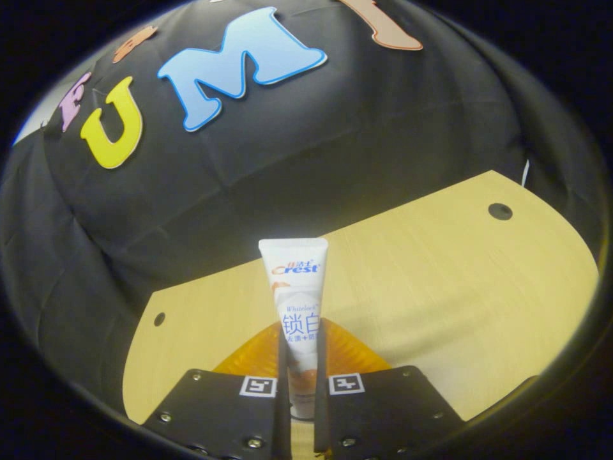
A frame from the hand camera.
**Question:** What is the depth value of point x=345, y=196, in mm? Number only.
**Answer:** 445

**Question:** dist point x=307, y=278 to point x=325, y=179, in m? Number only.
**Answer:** 0.348

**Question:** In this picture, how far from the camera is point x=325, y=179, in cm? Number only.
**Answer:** 42.2

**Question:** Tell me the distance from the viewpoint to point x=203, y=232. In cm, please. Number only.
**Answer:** 49.9

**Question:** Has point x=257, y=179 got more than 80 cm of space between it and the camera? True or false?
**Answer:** False.

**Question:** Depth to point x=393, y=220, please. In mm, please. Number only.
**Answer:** 413

